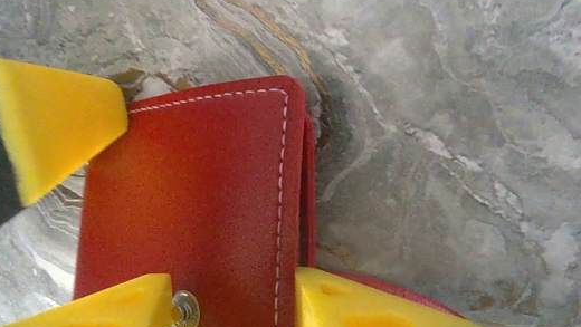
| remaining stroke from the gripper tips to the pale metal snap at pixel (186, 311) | 0.6 centimetres |
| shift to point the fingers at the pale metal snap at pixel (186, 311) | left 1.1 centimetres; down 1.2 centimetres |
